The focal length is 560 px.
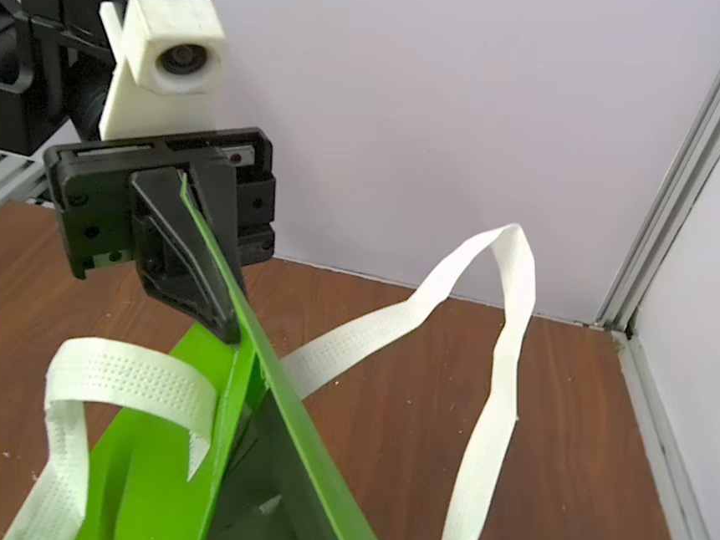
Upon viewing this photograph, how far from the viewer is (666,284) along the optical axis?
0.607m

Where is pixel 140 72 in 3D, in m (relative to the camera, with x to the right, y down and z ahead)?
(-0.082, -0.070, 0.230)

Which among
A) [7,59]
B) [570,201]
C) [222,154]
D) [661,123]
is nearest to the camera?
[222,154]

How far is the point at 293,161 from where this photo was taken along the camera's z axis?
2.142ft

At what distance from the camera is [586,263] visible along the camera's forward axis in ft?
2.159

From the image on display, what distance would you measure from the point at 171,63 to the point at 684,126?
20.93 inches

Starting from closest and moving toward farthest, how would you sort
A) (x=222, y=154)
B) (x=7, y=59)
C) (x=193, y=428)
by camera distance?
(x=193, y=428) < (x=222, y=154) < (x=7, y=59)

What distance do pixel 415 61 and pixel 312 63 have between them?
0.106m

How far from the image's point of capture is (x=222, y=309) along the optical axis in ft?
0.779

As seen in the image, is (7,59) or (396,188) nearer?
(7,59)

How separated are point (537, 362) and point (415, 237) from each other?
0.199 metres

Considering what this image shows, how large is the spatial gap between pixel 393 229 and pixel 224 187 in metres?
0.416

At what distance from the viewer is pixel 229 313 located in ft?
0.766

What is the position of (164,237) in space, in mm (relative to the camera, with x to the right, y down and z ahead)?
(-85, -13, 262)

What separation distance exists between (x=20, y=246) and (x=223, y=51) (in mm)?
510

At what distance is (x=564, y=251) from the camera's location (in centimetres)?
65.5

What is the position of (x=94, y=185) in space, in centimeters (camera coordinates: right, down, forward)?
(-11.3, -3.3, 25.9)

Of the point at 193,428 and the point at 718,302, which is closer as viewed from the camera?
the point at 193,428

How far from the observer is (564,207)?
0.629 m

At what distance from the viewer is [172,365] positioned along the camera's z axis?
0.232 metres

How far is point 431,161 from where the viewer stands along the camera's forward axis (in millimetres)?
627

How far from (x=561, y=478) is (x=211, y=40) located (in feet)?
1.481

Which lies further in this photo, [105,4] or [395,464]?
[395,464]
